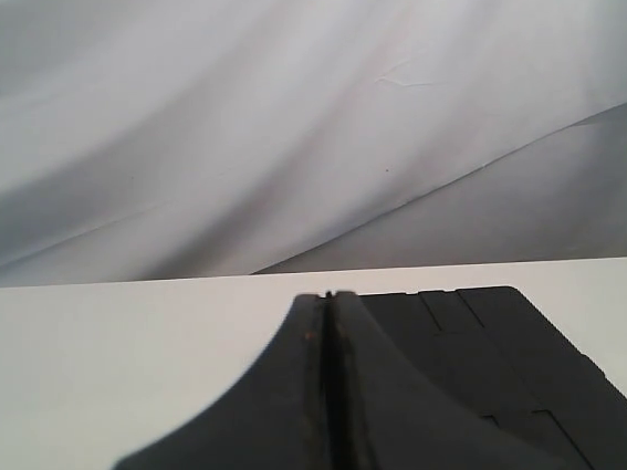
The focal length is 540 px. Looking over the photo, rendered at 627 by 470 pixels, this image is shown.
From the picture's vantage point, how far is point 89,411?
1.578 ft

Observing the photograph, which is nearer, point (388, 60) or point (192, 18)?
point (192, 18)

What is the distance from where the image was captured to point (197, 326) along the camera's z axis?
0.606 m

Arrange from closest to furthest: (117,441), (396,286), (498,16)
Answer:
(117,441), (396,286), (498,16)

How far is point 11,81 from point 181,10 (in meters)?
0.279

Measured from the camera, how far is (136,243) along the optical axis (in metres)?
0.948

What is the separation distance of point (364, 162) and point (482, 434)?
0.899 m

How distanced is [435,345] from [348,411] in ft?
1.298

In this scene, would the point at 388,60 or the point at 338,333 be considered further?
the point at 388,60

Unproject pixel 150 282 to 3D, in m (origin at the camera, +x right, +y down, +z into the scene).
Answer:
(-0.212, 0.061, 0.718)

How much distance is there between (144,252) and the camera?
956 mm

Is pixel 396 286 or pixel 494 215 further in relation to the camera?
pixel 494 215

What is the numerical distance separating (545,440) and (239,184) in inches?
26.60

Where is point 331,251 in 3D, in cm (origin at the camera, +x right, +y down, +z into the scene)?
(3.3, 3.1, 101.4)

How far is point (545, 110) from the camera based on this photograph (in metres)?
0.958

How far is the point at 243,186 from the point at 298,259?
17.8 centimetres

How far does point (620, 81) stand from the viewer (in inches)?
37.25

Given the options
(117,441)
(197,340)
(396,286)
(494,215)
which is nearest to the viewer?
(117,441)

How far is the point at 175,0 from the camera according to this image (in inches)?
32.00

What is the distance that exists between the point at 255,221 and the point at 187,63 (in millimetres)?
287

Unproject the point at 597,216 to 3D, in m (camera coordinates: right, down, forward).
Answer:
(0.546, -0.037, 1.047)

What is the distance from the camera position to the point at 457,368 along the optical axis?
425 millimetres

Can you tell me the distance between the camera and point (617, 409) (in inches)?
14.89
